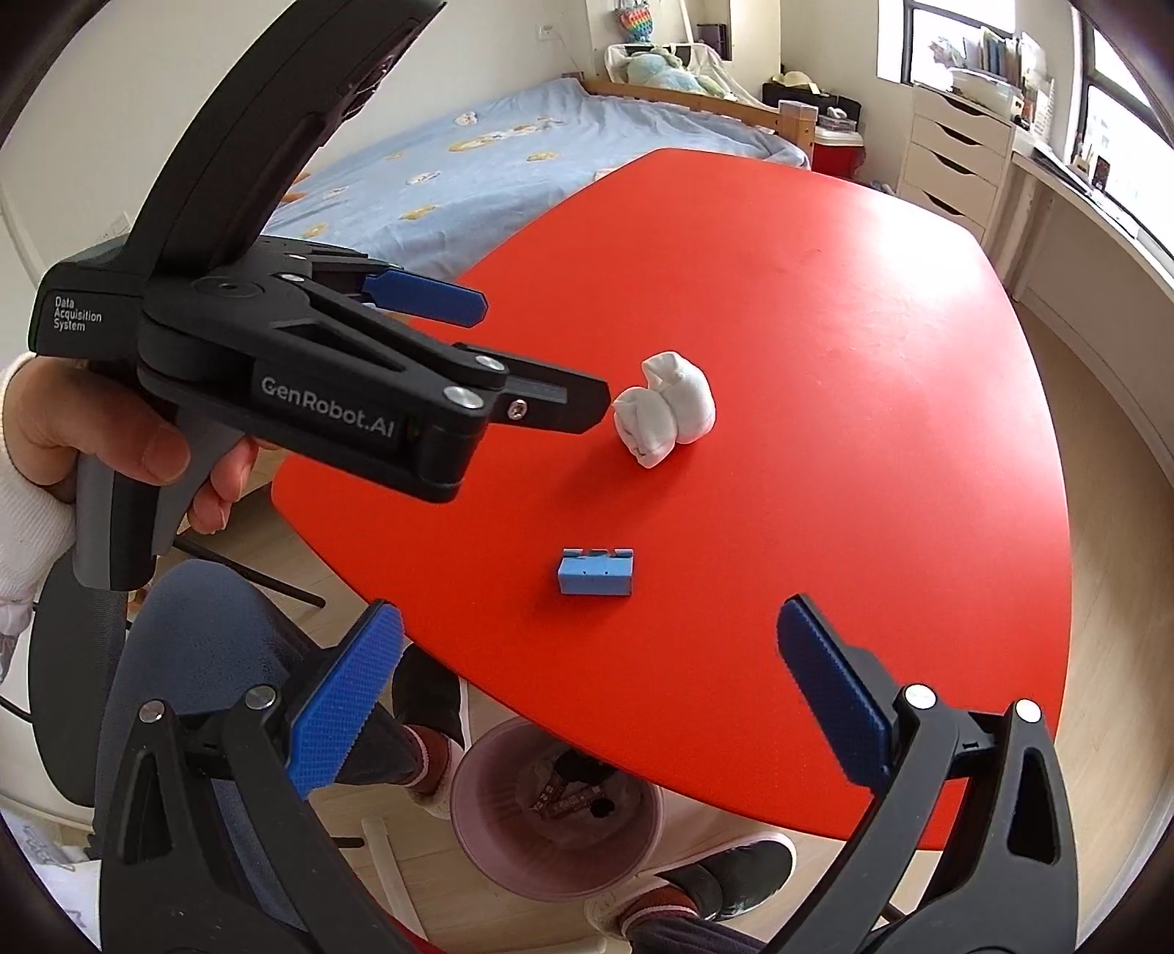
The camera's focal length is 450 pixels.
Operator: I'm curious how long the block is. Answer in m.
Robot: 0.032 m
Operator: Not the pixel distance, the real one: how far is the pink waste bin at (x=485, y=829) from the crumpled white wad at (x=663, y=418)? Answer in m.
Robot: 0.465 m
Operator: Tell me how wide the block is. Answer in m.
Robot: 0.021 m
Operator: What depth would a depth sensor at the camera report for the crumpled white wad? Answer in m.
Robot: 0.211 m
